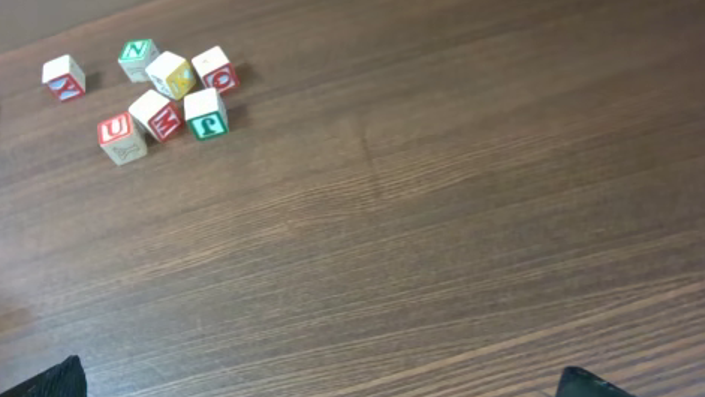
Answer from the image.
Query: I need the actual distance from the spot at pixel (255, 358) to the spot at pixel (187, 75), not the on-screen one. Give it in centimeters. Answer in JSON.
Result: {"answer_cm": 27.8}
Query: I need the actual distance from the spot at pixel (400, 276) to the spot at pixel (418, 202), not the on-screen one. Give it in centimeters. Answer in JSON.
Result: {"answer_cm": 6.0}
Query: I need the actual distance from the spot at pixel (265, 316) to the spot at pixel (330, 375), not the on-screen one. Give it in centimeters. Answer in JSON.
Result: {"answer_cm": 6.2}
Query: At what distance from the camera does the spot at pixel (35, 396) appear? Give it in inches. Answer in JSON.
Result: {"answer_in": 2.9}
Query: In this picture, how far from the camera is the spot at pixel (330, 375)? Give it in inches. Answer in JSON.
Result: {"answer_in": 12.0}
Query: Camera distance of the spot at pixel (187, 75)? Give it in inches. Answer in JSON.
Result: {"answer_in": 17.9}
